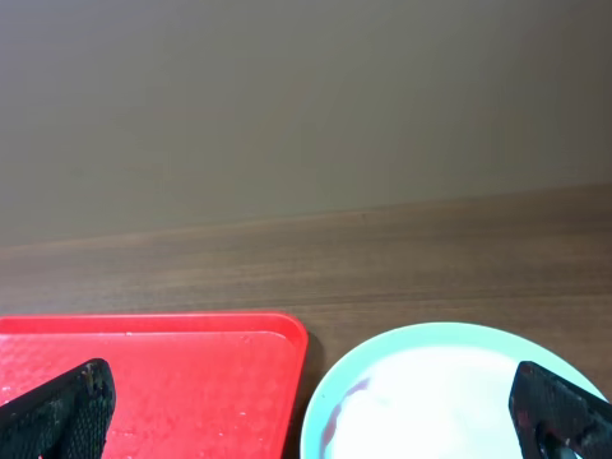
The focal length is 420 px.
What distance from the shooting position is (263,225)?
626 mm

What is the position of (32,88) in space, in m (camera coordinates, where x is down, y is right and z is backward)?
(-0.204, -0.395, -0.598)

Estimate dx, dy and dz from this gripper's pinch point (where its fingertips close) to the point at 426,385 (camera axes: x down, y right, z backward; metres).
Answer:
(0.081, 0.088, -0.210)

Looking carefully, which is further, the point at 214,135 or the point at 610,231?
the point at 214,135

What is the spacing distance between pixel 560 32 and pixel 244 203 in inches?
18.77

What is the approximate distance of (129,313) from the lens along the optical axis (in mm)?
471

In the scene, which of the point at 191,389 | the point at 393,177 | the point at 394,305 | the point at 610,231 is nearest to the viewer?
the point at 191,389

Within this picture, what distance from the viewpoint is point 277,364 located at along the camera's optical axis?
1.163 feet

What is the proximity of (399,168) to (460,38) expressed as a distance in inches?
7.16

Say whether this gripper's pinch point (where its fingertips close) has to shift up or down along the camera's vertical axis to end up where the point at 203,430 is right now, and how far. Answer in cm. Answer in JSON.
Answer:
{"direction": "down", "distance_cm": 11.4}

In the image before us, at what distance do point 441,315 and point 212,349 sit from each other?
8.46 inches

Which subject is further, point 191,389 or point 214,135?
point 214,135

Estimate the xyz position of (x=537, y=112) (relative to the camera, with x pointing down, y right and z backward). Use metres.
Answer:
(-0.154, 0.307, -0.539)

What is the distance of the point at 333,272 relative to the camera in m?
0.478

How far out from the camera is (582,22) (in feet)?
1.604

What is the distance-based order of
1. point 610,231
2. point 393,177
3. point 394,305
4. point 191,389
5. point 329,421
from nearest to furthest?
1. point 329,421
2. point 191,389
3. point 394,305
4. point 610,231
5. point 393,177

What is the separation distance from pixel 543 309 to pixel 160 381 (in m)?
0.345

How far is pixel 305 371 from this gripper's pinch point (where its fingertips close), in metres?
0.265

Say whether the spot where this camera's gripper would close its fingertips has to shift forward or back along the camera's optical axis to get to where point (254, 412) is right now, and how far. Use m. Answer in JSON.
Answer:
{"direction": "forward", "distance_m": 0.218}

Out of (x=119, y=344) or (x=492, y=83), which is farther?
(x=492, y=83)

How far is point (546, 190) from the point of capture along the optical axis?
57.9 cm

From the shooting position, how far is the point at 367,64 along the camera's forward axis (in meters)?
0.534

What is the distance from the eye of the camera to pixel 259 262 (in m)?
0.525

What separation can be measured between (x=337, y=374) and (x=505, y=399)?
11.9cm

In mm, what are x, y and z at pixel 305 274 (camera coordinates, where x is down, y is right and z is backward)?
(53, 0, -483)

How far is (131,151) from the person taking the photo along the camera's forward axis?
24.56 inches

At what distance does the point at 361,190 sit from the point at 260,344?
309 millimetres
